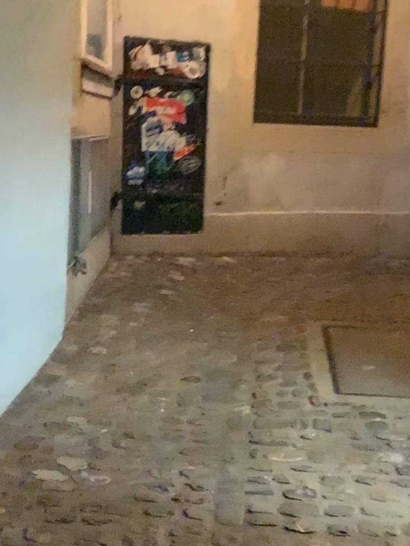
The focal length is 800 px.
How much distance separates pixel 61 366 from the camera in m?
3.38

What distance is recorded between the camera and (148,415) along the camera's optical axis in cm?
300

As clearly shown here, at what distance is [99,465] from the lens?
103 inches

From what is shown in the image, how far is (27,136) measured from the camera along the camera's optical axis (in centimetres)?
302

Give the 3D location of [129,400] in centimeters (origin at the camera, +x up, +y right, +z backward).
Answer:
(-49, -29, -312)

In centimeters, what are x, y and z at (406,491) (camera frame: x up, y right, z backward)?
(-69, 63, -251)

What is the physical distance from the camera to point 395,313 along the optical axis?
427 cm

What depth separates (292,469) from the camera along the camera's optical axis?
265 cm

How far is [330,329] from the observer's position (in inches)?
158

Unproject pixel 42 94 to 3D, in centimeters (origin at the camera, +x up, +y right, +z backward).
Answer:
(70, -64, -315)

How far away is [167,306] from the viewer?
14.3 feet

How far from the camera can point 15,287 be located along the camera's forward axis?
9.94 ft
